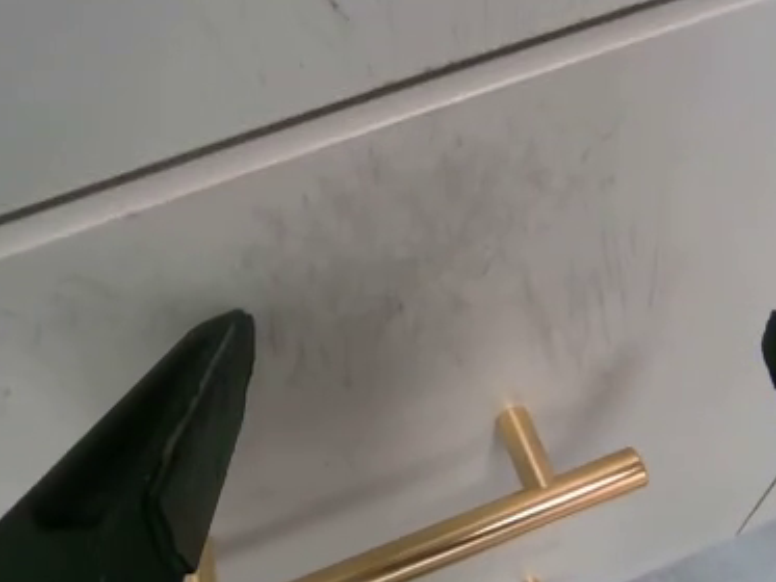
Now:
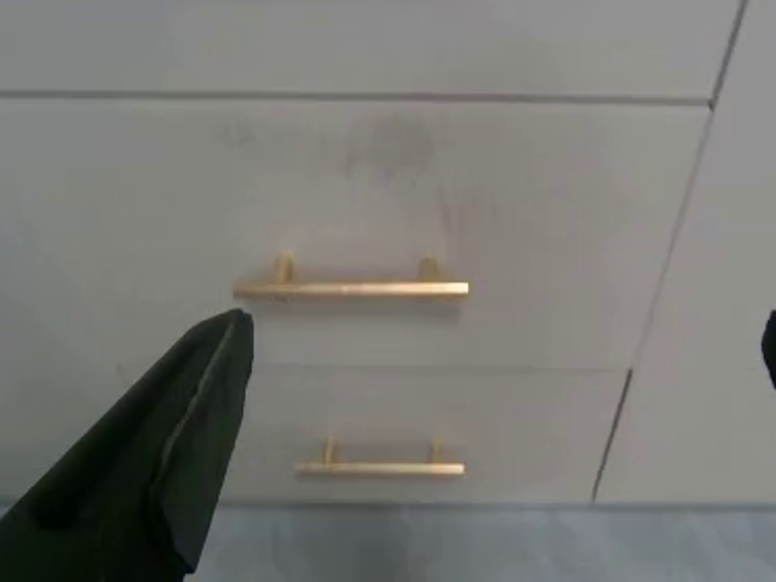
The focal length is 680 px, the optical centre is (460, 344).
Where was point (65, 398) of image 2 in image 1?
out of view
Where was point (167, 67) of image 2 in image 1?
out of view
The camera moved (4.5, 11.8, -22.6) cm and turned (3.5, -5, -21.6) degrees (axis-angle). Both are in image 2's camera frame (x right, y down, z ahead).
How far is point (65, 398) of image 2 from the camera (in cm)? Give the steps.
Match in image 1: out of view, so can't triangulate
Estimated depth ~ 62.0 cm
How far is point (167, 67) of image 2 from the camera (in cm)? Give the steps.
Match in image 1: out of view, so can't triangulate
Estimated depth ~ 37.9 cm
